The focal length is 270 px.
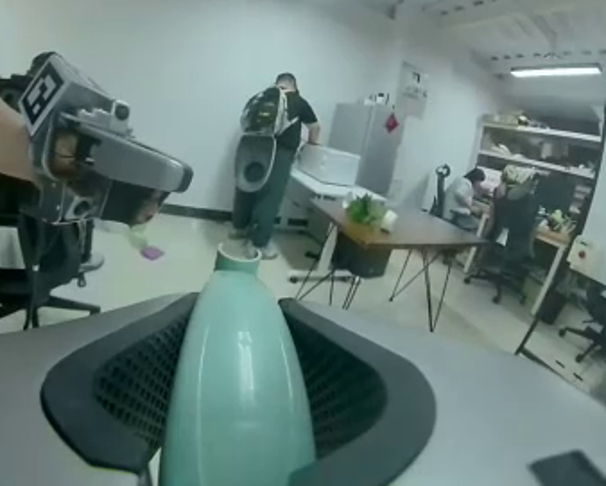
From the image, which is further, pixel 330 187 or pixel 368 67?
pixel 368 67

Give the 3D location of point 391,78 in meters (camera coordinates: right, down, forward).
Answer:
(1.538, -2.475, 3.790)

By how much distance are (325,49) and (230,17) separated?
147.5 centimetres

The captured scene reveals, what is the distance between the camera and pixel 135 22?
2156mm

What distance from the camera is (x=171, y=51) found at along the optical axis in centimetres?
252.0

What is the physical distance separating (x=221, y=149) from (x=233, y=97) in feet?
2.429

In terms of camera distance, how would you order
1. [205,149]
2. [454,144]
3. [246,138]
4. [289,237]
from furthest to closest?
[454,144] → [289,237] → [205,149] → [246,138]

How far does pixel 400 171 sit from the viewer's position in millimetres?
4517

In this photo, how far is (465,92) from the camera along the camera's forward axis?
14.939 feet

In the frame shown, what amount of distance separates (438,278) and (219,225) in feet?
10.414

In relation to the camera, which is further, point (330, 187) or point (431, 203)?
point (431, 203)

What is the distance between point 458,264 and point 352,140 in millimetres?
2820

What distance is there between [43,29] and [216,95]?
2.592m

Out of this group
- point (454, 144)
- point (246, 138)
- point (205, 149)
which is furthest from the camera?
point (454, 144)

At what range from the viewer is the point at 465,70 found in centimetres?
435.5

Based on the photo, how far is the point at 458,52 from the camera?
13.486 feet

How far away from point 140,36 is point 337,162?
2916 mm

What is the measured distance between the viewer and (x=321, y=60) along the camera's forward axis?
10.986ft

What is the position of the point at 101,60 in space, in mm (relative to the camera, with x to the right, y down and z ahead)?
(-2477, -2130, 2215)

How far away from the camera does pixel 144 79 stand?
2.563 m

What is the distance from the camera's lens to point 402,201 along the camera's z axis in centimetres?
485.4

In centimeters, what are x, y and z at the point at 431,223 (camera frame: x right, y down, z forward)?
(110.1, -12.3, 236.3)

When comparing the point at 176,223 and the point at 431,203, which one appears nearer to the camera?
the point at 176,223
